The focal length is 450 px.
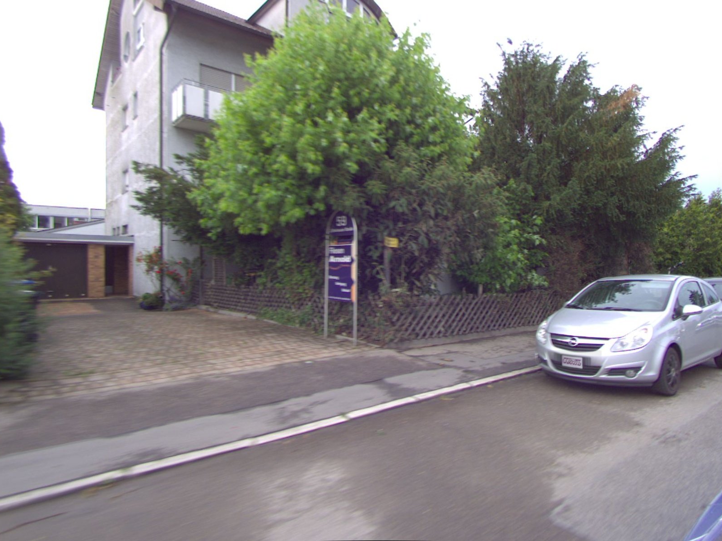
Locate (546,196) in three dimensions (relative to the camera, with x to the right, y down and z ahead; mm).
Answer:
(4624, -1780, 10957)

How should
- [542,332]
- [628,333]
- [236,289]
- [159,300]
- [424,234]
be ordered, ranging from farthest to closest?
[159,300], [236,289], [424,234], [542,332], [628,333]

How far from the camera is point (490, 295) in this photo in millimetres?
9413

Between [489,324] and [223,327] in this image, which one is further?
[223,327]

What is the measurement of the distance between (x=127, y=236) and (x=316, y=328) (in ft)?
42.6

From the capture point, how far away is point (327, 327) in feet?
30.1

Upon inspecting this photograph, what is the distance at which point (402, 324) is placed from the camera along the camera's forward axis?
8.32 m

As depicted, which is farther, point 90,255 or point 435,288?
point 90,255

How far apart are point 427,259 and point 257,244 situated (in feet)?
17.4

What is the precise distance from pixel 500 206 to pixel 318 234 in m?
4.45

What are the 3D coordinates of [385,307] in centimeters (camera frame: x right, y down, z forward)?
(44, 62, 780)

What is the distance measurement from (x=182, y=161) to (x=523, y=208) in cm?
954

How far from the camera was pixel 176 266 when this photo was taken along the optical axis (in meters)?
15.5

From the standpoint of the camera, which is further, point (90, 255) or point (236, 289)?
point (90, 255)

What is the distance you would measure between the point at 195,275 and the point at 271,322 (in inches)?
246

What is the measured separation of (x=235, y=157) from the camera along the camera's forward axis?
8350 millimetres

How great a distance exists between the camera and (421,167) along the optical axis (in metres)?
7.97

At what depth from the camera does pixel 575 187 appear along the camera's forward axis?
33.5 ft

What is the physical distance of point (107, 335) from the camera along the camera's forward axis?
29.9 ft

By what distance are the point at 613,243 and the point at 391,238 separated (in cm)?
846

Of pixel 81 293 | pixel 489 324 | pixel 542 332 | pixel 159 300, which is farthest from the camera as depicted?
pixel 81 293

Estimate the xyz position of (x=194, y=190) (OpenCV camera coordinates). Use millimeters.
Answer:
(-3786, -1751, 10370)

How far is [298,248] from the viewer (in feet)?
33.4
